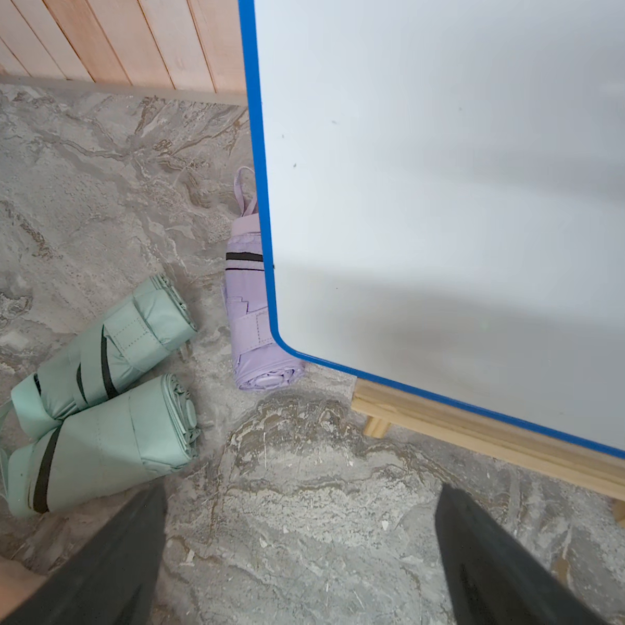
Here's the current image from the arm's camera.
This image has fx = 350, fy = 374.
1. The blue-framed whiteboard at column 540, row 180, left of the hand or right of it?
Right.
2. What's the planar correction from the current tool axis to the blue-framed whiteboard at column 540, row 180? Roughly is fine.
8 centimeters right, 7 centimeters up.
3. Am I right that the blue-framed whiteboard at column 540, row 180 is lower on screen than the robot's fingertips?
No.
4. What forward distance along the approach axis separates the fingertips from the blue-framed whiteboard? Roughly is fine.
7 centimeters.
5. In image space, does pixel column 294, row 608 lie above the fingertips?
No.
